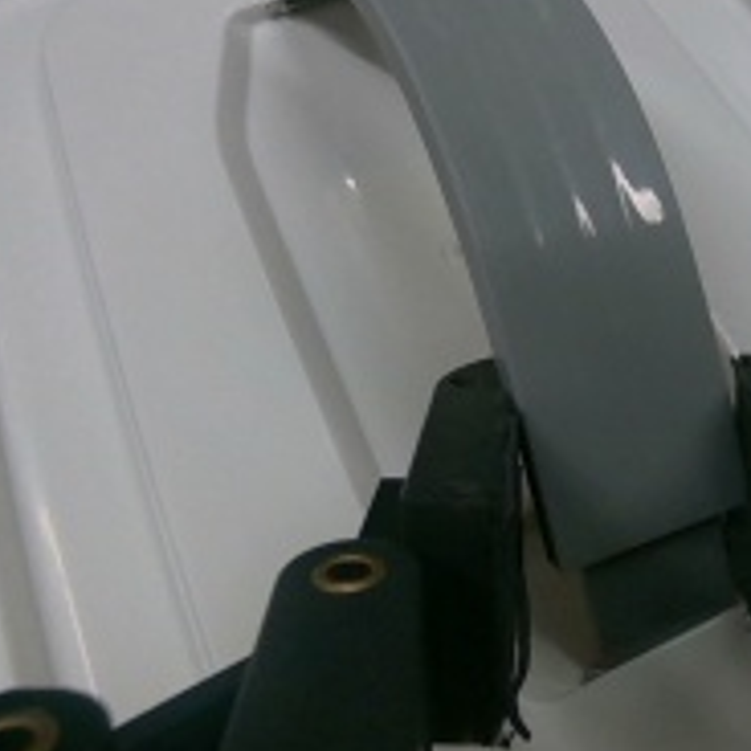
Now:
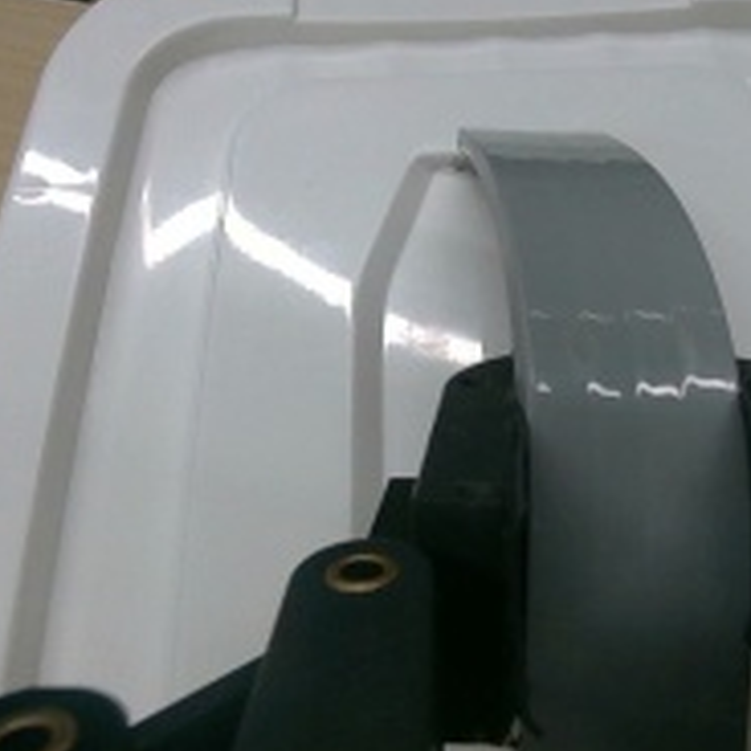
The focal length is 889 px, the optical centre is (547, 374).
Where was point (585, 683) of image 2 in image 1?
moved
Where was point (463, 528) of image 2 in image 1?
on the gripper
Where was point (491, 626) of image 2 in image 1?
on the gripper
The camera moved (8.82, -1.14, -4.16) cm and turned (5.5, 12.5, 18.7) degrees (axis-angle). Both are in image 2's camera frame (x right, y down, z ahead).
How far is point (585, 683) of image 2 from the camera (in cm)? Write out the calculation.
In image 1: it moved, so can't triangulate
Estimated depth ≈ 8.6 cm
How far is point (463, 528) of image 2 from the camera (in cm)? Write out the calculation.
In image 1: it moves with the camera, so can't triangulate
Estimated depth ≈ 7.6 cm
